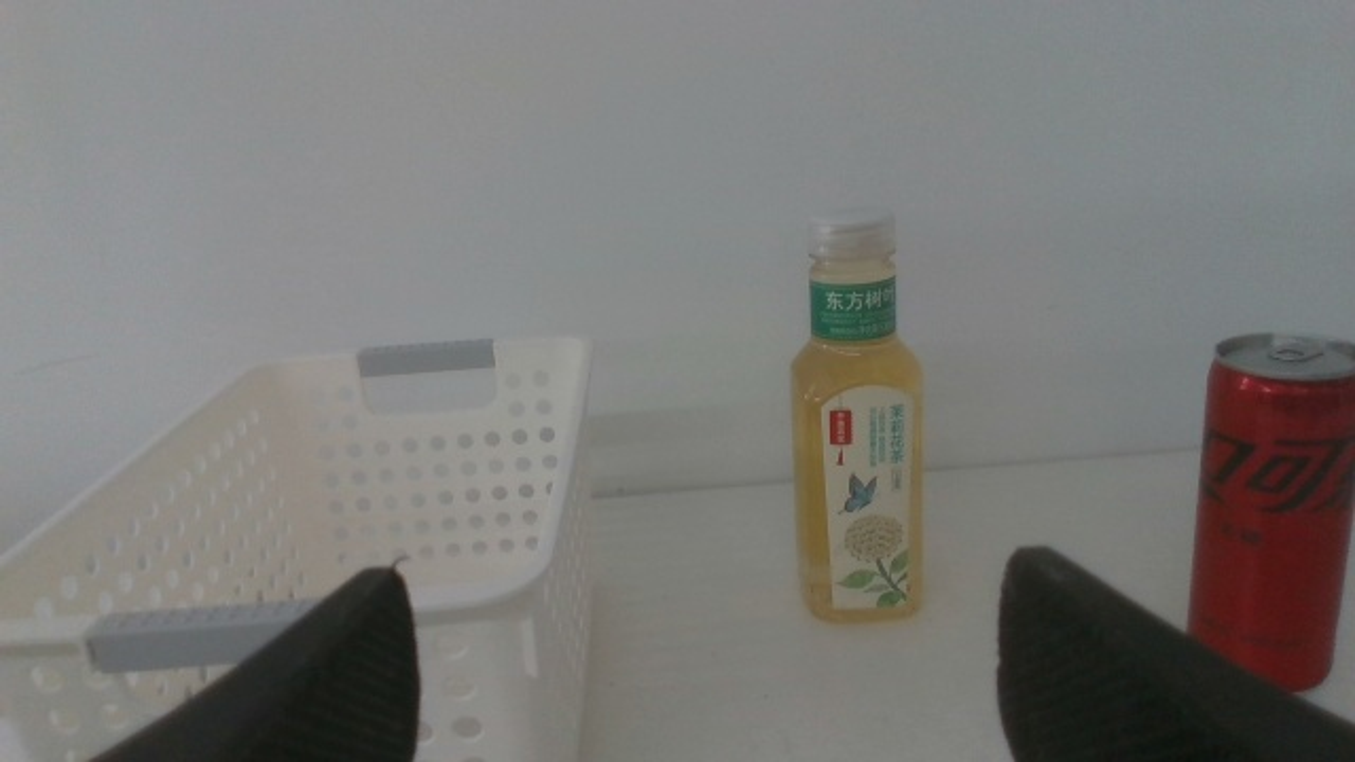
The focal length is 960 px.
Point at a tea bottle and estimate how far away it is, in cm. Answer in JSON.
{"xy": [860, 424], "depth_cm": 43.7}
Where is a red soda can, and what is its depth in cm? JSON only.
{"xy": [1271, 509], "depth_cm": 37.7}
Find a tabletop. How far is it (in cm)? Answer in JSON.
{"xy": [699, 553], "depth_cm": 58.0}
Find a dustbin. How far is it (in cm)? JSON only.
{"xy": [458, 519], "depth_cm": 54.5}
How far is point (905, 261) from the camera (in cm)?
61.4
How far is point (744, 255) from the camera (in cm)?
61.1
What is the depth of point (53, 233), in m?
0.593
